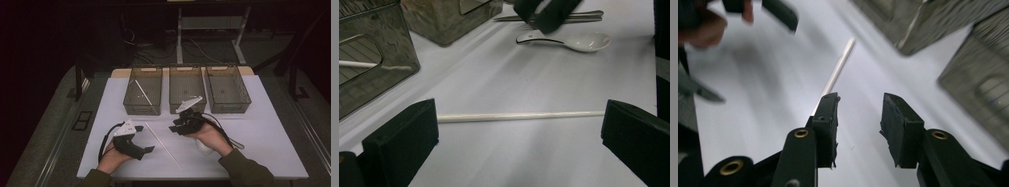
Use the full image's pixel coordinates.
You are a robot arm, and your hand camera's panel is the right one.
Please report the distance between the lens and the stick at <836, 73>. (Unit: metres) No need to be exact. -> 0.21 metres
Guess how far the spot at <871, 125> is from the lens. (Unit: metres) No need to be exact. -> 0.18 metres
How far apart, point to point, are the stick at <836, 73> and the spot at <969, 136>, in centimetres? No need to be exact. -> 15 centimetres
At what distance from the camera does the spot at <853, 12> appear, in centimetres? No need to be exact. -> 26 centimetres
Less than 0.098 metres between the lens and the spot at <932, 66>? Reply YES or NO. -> NO
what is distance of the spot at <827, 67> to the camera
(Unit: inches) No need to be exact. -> 9 inches
